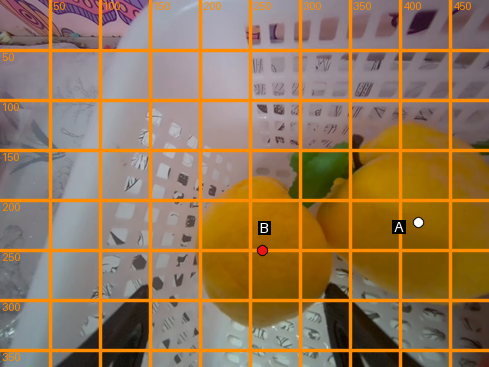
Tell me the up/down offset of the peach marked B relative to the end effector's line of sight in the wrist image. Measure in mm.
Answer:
up: 25
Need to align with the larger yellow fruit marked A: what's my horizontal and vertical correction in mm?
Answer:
right: 65, up: 42
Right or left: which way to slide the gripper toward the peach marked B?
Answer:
right
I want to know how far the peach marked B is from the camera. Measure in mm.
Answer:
85
